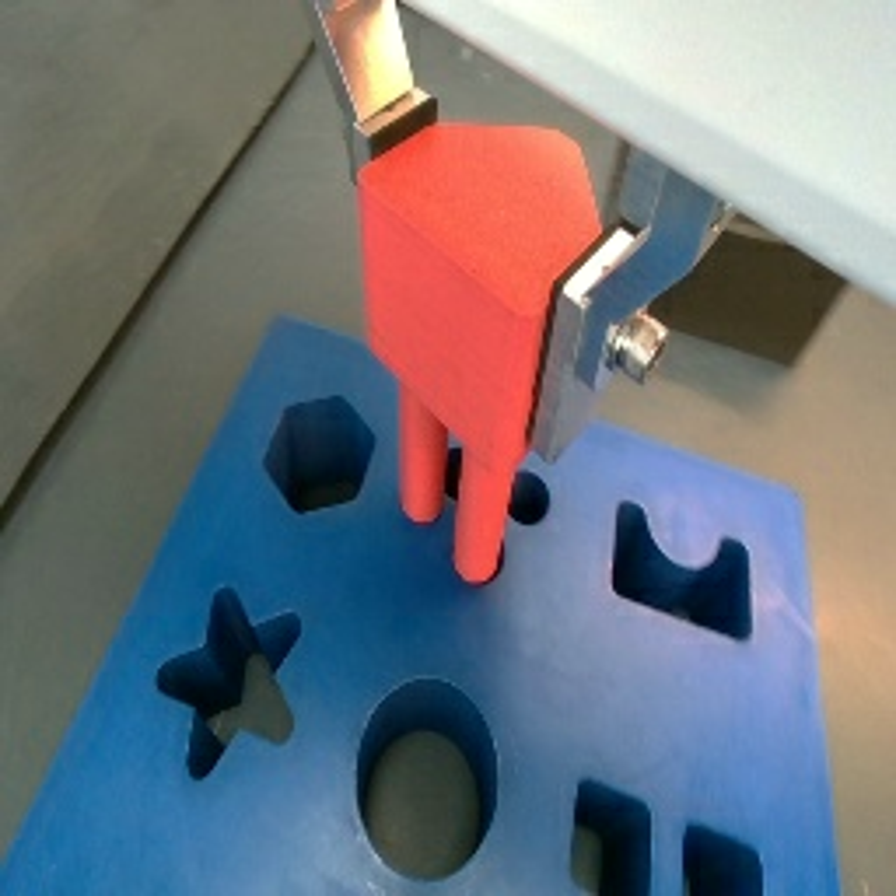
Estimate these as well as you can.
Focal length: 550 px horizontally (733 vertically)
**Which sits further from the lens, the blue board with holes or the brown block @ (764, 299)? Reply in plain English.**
The brown block, I'd say.

